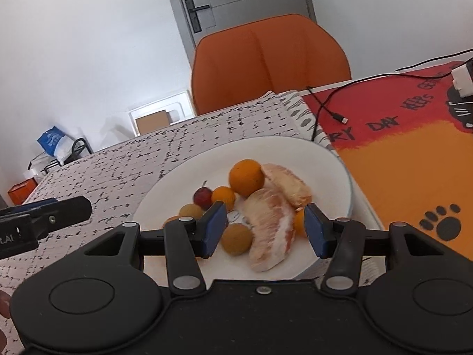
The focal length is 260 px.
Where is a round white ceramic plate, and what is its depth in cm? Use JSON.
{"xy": [330, 159], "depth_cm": 23.5}
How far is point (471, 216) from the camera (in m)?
0.174
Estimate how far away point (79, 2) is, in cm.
125.4
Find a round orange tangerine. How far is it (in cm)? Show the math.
Pixel: (246, 177)
Opposite edges: (230, 188), (261, 167)
Size in pixels = sqrt((261 - 230)^2 + (188 - 167)^2) = 37 px
Physical size: about 3.8 cm
Distance = focal length * physical size / size in pixels = 260 * 3.8 / 37 = 26.7 cm
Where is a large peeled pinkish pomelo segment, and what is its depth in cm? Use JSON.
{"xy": [270, 229], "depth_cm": 20.0}
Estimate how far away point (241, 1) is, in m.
1.467
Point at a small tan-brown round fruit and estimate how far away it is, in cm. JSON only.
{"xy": [236, 239], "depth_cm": 19.9}
